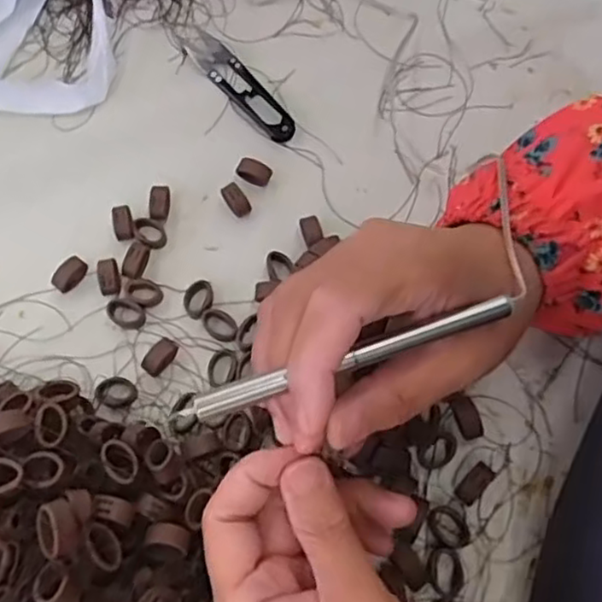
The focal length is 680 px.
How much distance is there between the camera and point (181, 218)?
401mm

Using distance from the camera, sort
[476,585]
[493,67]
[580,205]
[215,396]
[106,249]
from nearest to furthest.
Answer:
1. [215,396]
2. [580,205]
3. [476,585]
4. [106,249]
5. [493,67]

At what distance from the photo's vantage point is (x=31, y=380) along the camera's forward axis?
0.366m

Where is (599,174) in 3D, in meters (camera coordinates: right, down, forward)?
(0.130, -0.056, 0.302)

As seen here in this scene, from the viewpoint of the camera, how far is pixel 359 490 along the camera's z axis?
285mm

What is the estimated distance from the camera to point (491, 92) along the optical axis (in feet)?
1.401

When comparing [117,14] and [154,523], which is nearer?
[154,523]

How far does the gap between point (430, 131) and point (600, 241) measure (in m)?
0.151

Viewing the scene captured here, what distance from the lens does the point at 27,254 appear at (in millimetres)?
391

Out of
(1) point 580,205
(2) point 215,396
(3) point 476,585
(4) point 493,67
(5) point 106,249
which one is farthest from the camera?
(4) point 493,67

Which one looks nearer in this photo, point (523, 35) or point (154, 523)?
point (154, 523)

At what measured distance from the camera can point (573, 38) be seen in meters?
0.437

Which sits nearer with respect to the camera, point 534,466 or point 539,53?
point 534,466

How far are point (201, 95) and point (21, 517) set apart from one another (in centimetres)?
26.4

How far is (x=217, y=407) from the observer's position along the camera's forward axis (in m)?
0.242

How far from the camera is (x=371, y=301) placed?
0.236m

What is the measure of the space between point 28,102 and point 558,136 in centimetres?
31.2

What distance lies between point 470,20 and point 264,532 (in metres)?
0.343

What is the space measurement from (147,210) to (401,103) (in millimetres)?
173

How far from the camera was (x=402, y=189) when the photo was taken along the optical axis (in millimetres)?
405

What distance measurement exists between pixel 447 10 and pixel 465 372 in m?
0.282

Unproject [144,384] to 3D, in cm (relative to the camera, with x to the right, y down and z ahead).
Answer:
(-8.5, 4.5, 37.0)

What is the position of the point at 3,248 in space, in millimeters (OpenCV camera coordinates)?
(-177, -31, 393)
